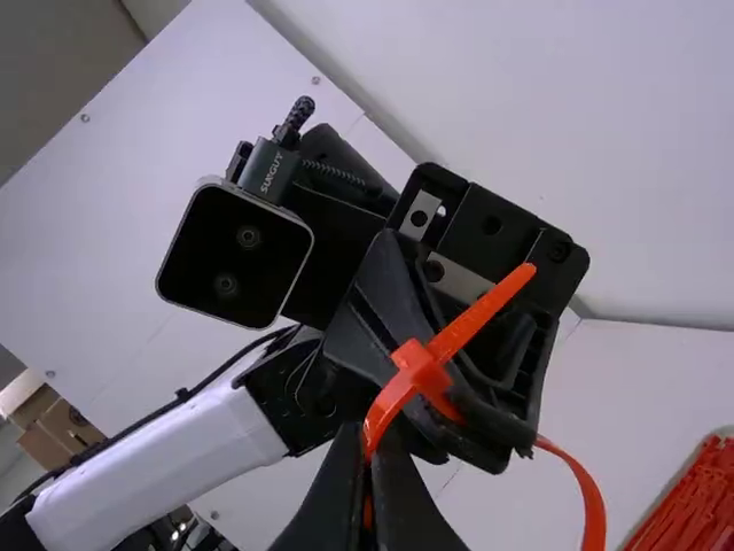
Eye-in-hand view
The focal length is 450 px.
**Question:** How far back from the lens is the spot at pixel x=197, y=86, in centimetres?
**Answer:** Around 84.9 centimeters

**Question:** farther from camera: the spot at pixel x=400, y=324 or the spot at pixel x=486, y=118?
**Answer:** The spot at pixel x=486, y=118

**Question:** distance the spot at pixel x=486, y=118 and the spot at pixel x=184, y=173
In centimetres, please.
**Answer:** Around 55.2 centimeters

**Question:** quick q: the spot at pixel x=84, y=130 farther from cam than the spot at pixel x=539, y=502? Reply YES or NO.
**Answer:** YES

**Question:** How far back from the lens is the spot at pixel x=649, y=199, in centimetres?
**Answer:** Around 54.1 centimeters

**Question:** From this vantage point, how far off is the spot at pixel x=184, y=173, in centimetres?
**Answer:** Around 84.1 centimeters

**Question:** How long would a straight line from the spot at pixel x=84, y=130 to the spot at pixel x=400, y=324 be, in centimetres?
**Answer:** Around 93.4 centimeters

